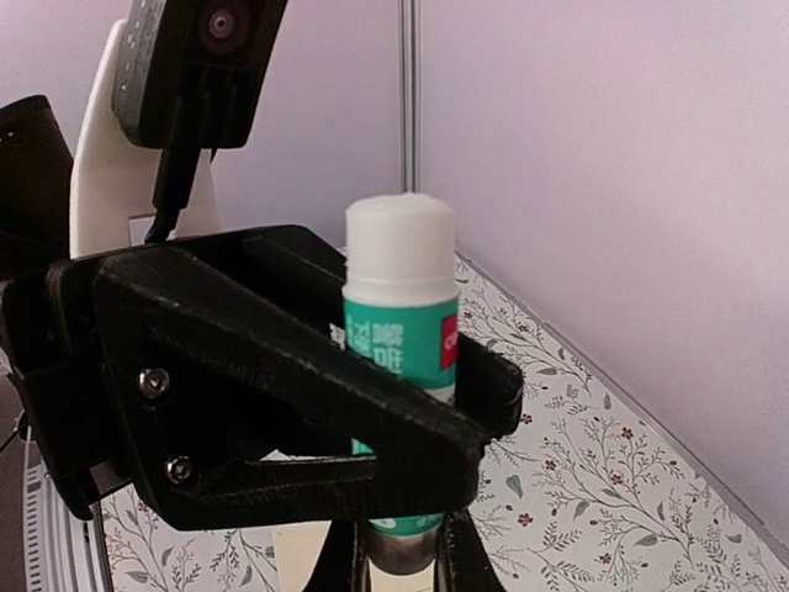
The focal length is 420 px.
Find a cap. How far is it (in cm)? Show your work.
Pixel: (401, 234)
Opposite edges: (347, 239), (454, 239)
Span in pixels = 454 − 347 = 107 px
Real span ≈ 1.6 cm
Depth = focal length × real span / span in pixels = 420 × 1.6 / 107 = 6.3 cm
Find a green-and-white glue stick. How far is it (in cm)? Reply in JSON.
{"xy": [401, 290], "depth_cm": 6.1}
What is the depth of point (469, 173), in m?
0.727
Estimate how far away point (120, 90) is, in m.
0.077
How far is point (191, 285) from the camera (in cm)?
7.0
